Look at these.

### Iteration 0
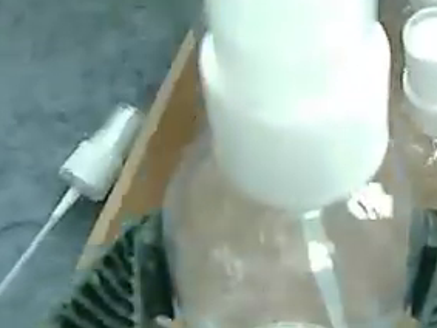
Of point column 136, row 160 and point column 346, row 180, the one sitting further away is point column 136, row 160.

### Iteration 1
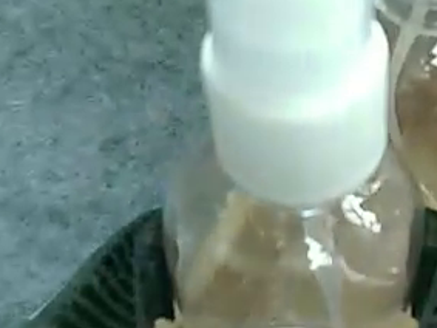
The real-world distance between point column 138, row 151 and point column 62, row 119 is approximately 3 centimetres.
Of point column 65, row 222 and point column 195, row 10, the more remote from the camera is point column 195, row 10.
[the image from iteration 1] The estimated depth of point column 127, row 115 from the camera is 22 centimetres.
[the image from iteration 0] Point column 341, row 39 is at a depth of 8 centimetres.
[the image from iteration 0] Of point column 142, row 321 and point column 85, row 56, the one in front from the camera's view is point column 142, row 321.
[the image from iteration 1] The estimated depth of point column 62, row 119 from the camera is 22 centimetres.
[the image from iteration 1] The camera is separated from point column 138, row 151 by 22 centimetres.
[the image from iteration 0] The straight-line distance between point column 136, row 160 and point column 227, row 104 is 20 centimetres.
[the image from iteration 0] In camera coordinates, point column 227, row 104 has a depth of 9 centimetres.
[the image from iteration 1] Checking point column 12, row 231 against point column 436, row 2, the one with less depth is point column 436, row 2.
